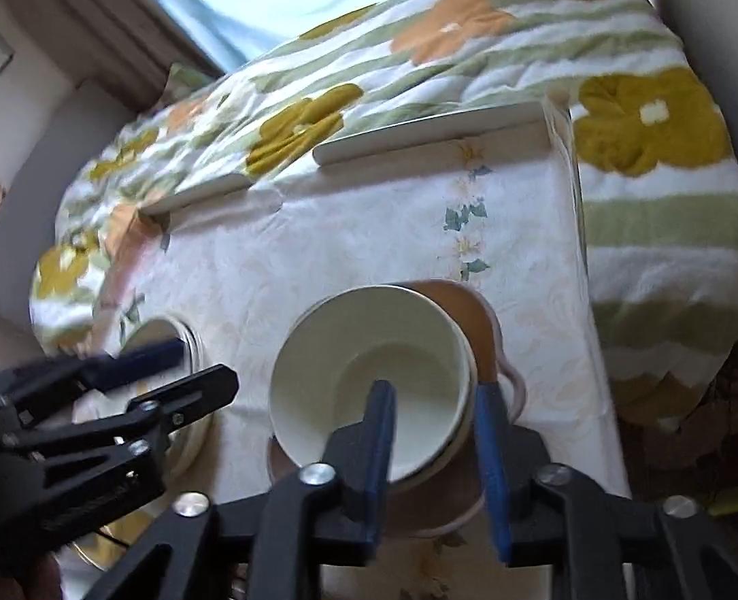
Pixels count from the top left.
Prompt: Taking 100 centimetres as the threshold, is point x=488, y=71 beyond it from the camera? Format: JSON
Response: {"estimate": false}

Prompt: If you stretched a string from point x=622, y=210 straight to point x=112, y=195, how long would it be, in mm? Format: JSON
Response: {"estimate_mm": 1374}

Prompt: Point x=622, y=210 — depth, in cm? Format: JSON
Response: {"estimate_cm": 44.5}

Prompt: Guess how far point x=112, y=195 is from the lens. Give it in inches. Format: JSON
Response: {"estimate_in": 45.1}

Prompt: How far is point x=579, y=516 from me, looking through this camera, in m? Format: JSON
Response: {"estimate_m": 0.060}

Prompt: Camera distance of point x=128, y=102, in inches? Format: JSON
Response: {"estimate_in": 60.2}

